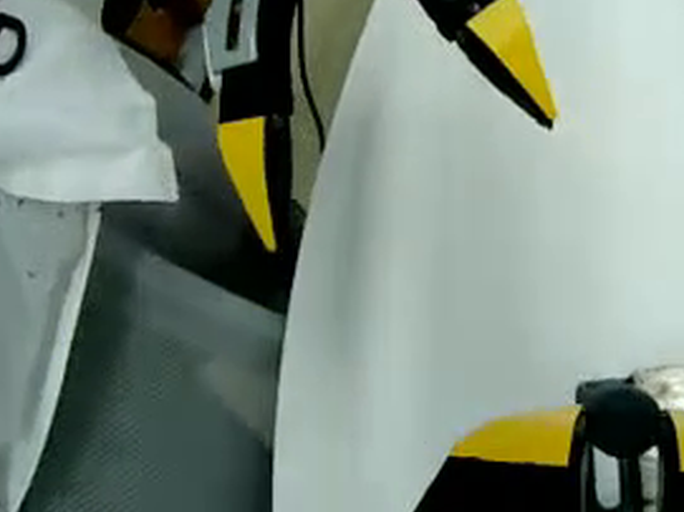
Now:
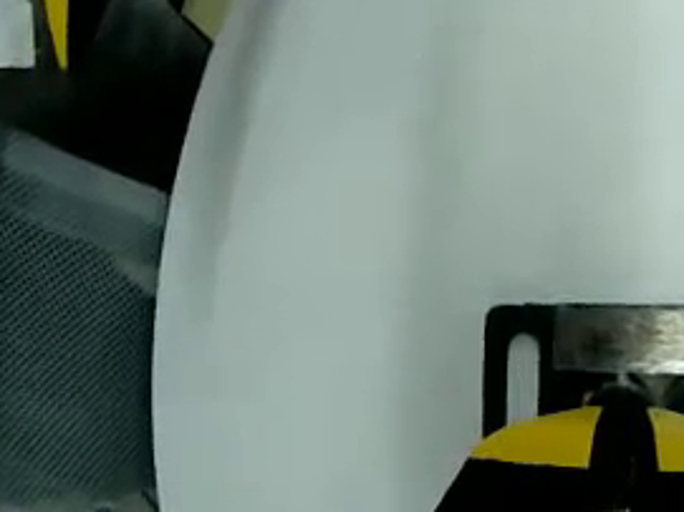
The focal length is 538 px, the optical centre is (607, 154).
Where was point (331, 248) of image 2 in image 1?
[446, 354]
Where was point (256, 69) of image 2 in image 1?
[358, 218]
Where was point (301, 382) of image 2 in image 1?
[426, 456]
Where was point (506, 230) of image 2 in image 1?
[581, 332]
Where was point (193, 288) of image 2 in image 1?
[317, 392]
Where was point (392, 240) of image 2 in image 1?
[495, 346]
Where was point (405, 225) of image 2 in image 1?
[504, 334]
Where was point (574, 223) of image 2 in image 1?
[629, 323]
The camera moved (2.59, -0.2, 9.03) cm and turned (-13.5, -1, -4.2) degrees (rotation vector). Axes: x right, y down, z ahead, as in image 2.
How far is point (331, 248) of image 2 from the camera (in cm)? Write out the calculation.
Match in image 1: (446, 354)
Lens distortion: too large to triangulate
Depth ≈ 20.2 cm
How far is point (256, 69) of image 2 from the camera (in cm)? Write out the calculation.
Match in image 1: (358, 218)
Lens distortion: too large to triangulate
Depth ≈ 23.3 cm
